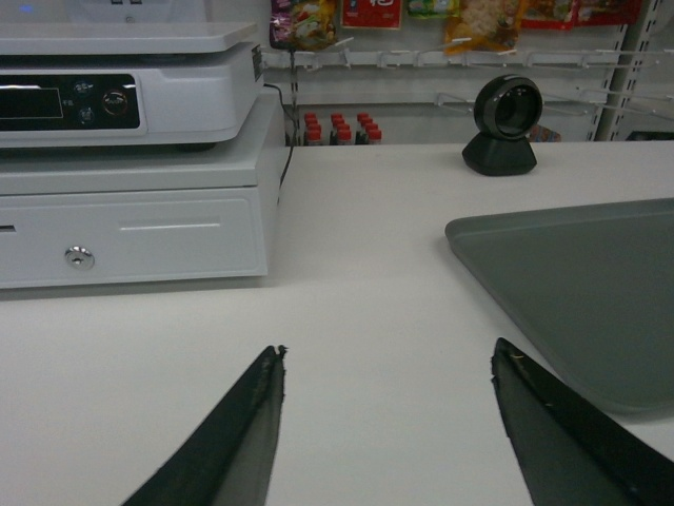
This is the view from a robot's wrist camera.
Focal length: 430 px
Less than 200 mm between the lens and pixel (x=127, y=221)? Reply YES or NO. NO
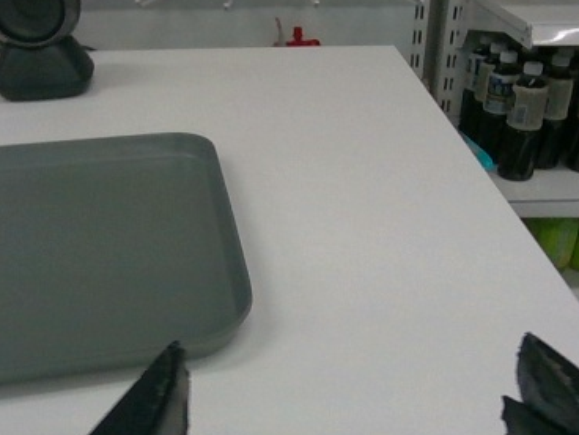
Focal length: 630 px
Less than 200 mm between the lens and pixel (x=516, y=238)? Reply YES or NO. NO
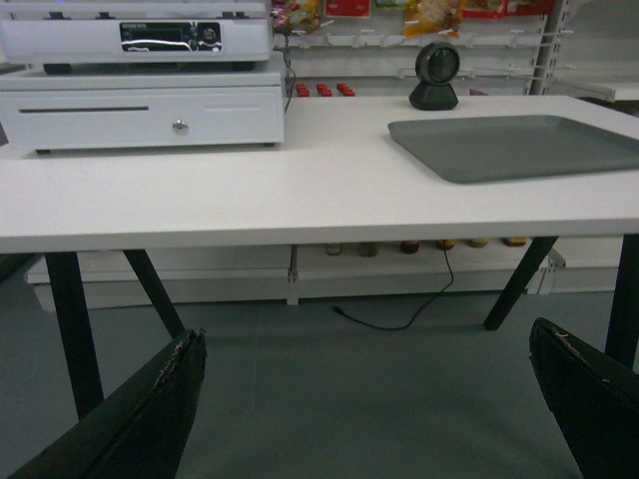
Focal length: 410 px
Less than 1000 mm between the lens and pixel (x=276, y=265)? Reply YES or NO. NO
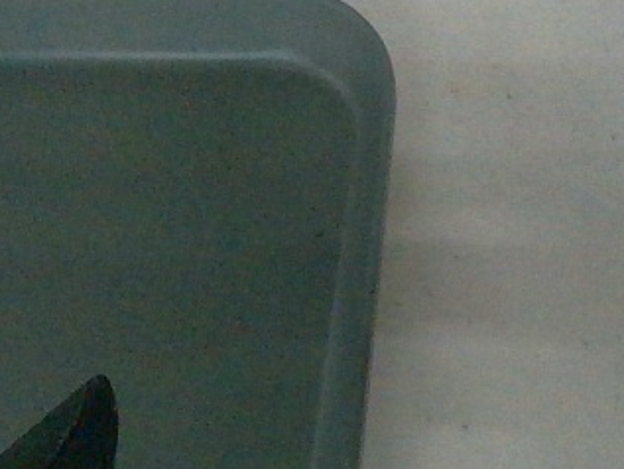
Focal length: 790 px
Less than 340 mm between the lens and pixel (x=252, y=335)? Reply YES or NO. YES
